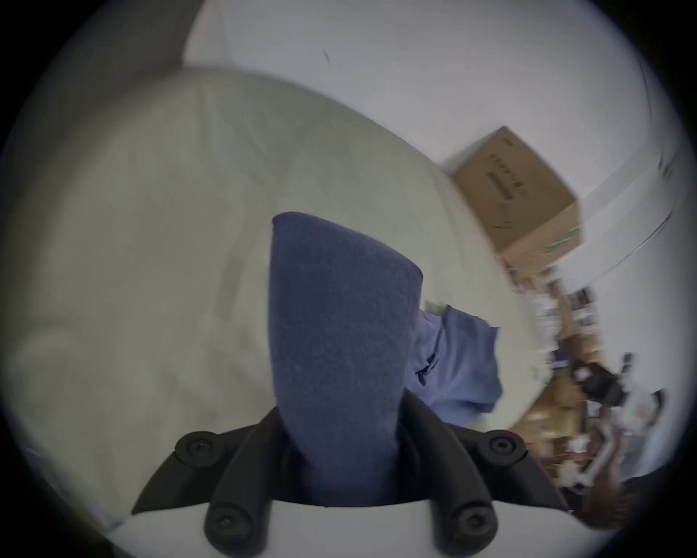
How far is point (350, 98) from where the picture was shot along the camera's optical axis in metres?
0.669

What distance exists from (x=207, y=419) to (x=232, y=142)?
0.387 metres

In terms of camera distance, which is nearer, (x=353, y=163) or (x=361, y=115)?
(x=353, y=163)

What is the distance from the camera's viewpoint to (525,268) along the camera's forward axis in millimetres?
815

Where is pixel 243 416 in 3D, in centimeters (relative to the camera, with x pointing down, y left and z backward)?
(11.9, 9.1, -13.9)

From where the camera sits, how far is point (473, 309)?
402 millimetres

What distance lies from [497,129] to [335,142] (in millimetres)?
1011

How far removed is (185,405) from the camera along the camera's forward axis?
0.116 meters

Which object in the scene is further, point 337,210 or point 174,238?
point 337,210

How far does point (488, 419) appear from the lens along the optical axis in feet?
0.904

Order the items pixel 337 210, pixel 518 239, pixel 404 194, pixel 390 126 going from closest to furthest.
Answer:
1. pixel 337 210
2. pixel 404 194
3. pixel 518 239
4. pixel 390 126

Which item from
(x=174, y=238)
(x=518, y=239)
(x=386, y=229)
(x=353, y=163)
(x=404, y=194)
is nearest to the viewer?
(x=174, y=238)

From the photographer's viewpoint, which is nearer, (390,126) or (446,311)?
(446,311)

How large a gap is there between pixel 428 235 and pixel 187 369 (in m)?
0.476

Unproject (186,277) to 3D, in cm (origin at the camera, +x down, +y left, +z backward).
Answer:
(-0.2, 15.9, -16.2)

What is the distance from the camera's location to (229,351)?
0.159m

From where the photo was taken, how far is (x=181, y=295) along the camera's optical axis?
153 mm

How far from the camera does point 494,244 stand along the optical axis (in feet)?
2.638

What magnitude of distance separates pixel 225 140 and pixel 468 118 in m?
1.087

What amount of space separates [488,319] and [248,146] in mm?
627

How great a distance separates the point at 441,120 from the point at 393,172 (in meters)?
0.619

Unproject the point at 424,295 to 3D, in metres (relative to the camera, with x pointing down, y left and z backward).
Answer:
(0.026, -0.126, -0.329)

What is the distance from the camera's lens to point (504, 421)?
0.979 ft
